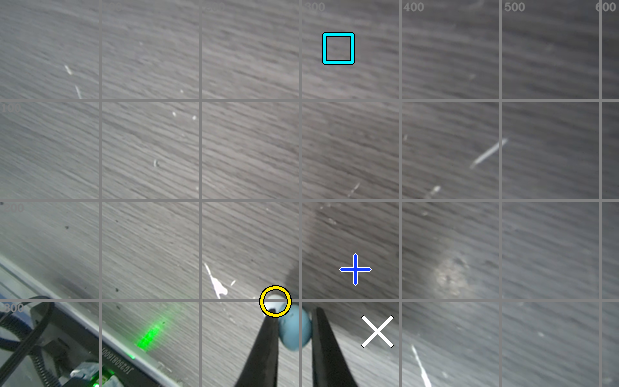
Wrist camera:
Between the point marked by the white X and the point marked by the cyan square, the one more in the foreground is the point marked by the cyan square.
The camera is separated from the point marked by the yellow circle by 10.1 cm.
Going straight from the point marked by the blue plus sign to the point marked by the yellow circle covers 4.1 cm.
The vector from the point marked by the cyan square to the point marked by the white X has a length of 10.2 cm.
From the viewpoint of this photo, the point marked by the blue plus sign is 8.8 cm away.
